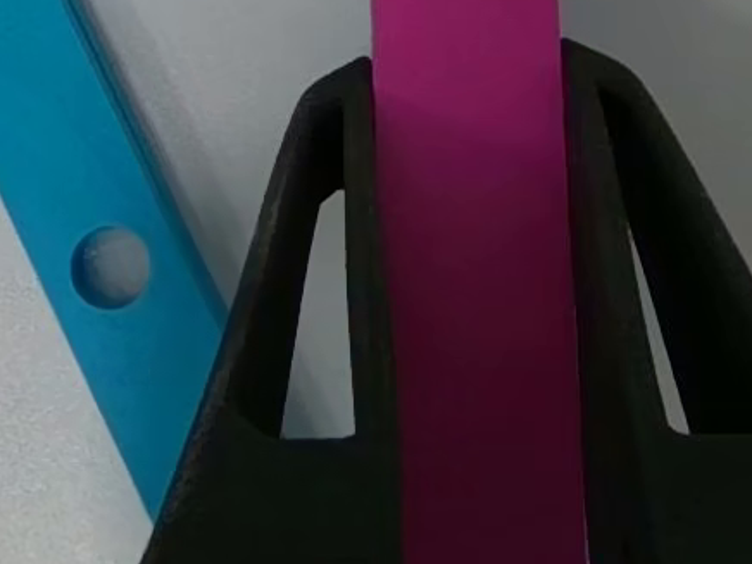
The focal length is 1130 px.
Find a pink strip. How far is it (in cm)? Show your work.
Location: (473, 73)
Edges: (374, 99), (565, 88)
Size in the image = √((565 − 374)² + (99 − 88)²) = 191 px
True size ≈ 2.0 cm
Distance = focal length × true size / size in the image = 1130 × 2.0 / 191 = 11.8 cm
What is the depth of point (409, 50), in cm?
12.1
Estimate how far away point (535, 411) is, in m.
0.114
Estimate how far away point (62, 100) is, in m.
0.141
